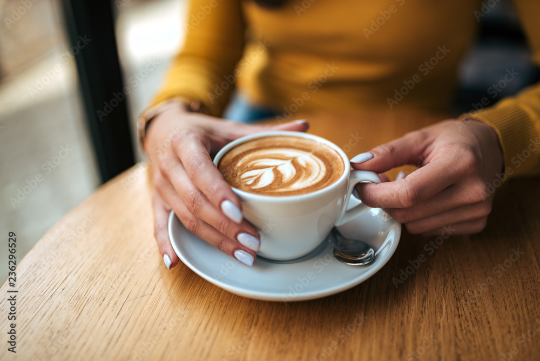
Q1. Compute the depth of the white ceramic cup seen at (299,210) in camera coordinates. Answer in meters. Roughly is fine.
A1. 0.32 meters

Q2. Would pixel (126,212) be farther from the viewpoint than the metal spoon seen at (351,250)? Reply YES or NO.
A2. YES

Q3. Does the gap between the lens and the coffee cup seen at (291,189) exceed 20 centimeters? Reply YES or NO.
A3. YES

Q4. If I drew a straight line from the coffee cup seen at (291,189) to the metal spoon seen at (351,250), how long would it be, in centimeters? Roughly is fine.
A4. 6 centimeters

